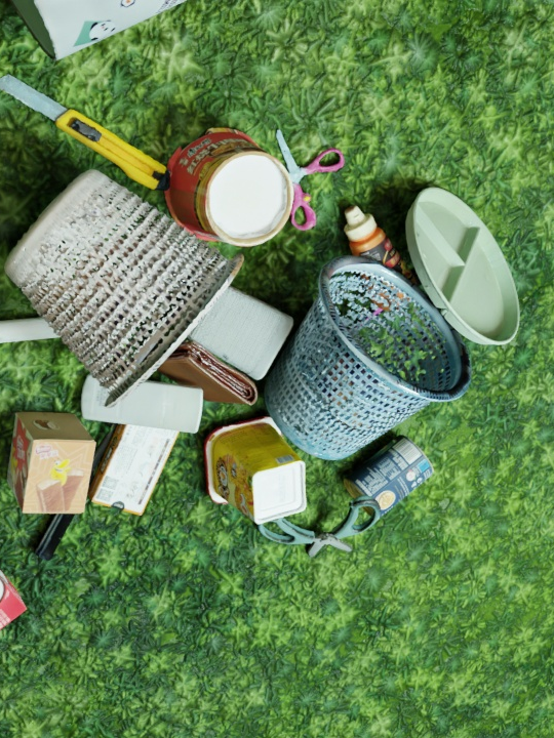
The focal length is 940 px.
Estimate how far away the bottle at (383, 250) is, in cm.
124.5
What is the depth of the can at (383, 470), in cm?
136.7
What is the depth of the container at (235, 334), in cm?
117.5
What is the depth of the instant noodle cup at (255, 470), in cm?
124.4
